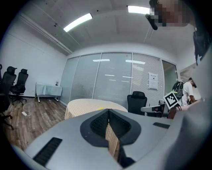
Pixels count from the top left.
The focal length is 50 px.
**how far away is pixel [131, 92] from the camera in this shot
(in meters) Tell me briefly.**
The distance from the camera to pixel [131, 92] is 1.27m.

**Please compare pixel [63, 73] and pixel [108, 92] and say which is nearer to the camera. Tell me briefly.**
Checking pixel [63, 73] against pixel [108, 92], the one with less depth is pixel [108, 92].

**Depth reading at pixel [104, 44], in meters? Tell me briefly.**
The estimated depth of pixel [104, 44] from the camera is 1.74m.

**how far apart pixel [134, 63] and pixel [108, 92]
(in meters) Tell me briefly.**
A string stretched from pixel [134, 63] to pixel [108, 92] would measure 1.19m.

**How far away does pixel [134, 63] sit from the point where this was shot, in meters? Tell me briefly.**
Pixel [134, 63] appears at a camera distance of 1.36m.

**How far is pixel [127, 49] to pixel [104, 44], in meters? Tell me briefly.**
The vector from pixel [127, 49] to pixel [104, 44] has a length of 0.95m.

